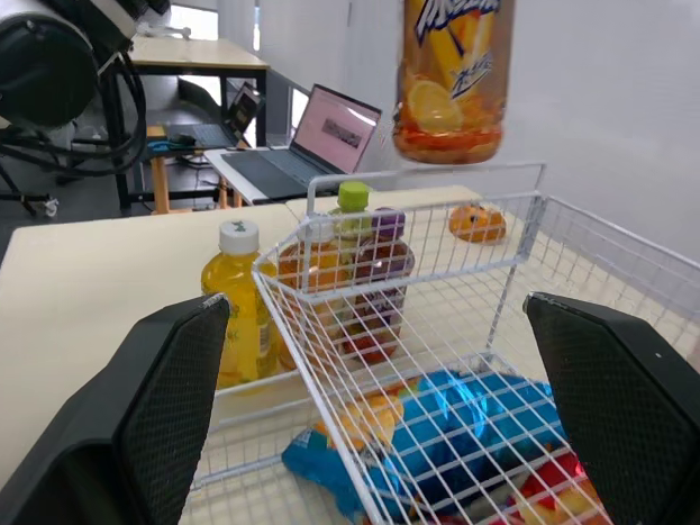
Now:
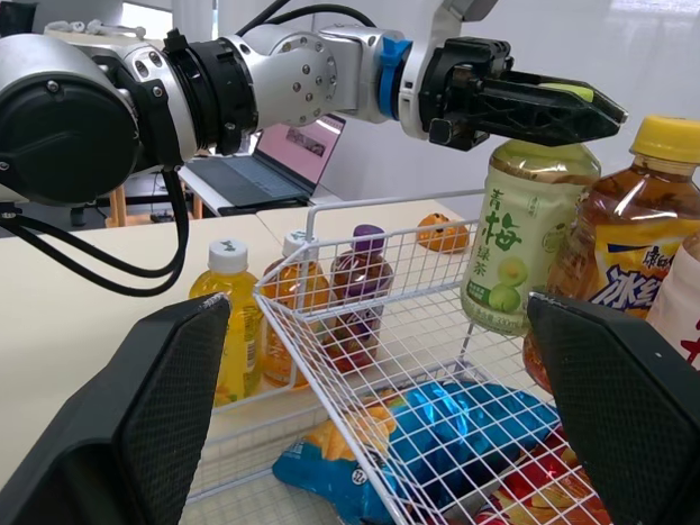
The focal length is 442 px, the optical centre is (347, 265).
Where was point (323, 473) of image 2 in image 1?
[327, 464]
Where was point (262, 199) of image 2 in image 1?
[297, 191]
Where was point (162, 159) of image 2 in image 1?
moved
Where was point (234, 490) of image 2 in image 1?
[241, 476]
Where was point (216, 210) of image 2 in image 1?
[251, 202]
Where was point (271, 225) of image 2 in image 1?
[300, 214]
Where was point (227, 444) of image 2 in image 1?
[238, 429]
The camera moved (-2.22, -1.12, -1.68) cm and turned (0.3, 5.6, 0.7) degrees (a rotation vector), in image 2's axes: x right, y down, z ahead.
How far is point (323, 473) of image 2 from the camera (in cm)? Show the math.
Match in image 1: (327, 464)
Lens distortion: small
Corrected for the turn = (327, 464) rotated by (-0.3, -5.6, -0.7) degrees = (286, 469)
Shift in x = 286 - 323 = -37 px
Pixels from centre = 286 - 347 = -61 px
Depth = (focal length * move right - pixels from centre * move ahead) / shift = (442 * (-2.22) - (-61) * (-1.68)) / (-37) = (-981.24 - 102.48) / (-37) = -1083.72 / (-37) = 29.3 cm
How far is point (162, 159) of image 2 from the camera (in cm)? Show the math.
Match in image 1: it moved, so can't triangulate
Depth by eye ~ 25.4 cm
